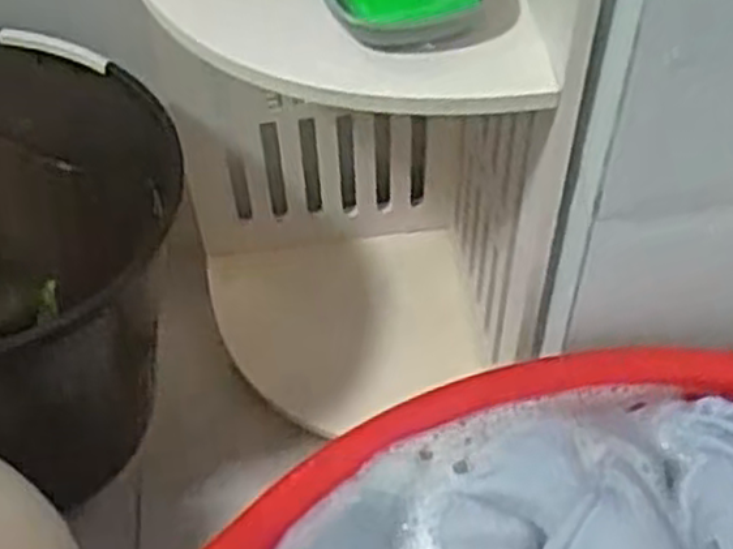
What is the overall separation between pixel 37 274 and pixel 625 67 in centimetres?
52.1

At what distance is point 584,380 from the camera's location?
0.535 m

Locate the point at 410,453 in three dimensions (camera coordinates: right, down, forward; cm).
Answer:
(2.3, 9.2, 51.0)

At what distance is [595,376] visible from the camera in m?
0.535

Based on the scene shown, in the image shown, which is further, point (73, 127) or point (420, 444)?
point (73, 127)

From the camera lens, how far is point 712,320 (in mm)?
546

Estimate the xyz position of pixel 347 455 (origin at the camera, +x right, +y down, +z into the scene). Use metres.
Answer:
(-0.009, 0.092, 0.507)

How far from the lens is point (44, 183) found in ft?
2.381

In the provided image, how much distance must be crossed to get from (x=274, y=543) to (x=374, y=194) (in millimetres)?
358

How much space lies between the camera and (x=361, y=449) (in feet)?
1.670

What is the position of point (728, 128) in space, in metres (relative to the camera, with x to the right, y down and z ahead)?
(0.164, -0.066, 0.437)

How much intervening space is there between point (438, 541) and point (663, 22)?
0.263m

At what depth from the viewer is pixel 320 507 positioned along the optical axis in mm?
495

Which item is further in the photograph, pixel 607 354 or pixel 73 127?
pixel 73 127

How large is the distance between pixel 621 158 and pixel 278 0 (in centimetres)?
18.9

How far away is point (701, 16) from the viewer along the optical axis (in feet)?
1.283

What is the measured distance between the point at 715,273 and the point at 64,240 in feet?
1.585

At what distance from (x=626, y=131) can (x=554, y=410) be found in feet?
0.537

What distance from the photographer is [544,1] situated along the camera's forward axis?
44.7 centimetres

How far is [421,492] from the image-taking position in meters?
0.491
